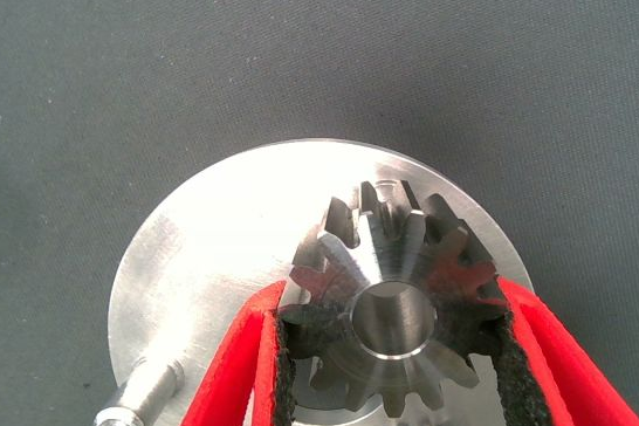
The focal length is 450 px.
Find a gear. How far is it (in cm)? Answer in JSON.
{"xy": [396, 273], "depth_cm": 7.8}
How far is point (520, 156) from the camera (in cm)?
13.0
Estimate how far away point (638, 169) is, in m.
0.130
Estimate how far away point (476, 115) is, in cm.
12.8
